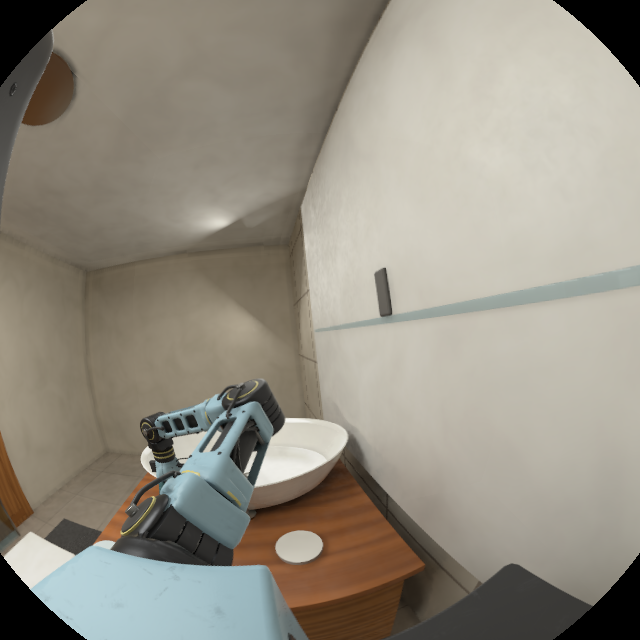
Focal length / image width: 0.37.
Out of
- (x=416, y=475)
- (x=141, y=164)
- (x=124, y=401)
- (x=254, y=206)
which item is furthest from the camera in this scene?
(x=124, y=401)

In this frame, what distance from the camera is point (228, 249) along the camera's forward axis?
274.8 centimetres

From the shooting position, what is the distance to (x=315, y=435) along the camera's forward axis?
3.504ft

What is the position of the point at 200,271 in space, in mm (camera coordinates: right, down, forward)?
(-1471, -597, 2645)

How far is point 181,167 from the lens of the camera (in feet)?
3.813

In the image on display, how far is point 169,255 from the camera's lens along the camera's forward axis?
255.3 centimetres

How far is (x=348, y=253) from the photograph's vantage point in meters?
0.848

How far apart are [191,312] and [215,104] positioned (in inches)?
91.17

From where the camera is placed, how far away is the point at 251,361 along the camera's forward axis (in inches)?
107.13

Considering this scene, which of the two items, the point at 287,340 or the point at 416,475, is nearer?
the point at 416,475

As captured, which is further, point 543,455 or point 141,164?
point 141,164

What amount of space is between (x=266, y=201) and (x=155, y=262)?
1799 mm

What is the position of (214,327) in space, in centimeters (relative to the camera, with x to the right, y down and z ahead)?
(-125.3, 8.9, 264.5)

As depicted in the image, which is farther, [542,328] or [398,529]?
[398,529]

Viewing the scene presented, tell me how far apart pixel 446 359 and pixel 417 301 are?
14.5cm

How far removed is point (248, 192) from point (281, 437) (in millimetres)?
1752

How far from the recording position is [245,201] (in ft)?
5.856

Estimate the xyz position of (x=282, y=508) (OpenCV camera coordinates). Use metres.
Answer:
(-0.128, 0.643, 0.630)

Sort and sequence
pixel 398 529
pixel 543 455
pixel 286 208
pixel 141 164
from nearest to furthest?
1. pixel 543 455
2. pixel 398 529
3. pixel 141 164
4. pixel 286 208

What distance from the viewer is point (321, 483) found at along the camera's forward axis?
0.778m

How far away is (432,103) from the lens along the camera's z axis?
0.980 feet

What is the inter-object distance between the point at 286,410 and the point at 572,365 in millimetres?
2899

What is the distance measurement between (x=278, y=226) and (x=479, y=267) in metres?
2.360
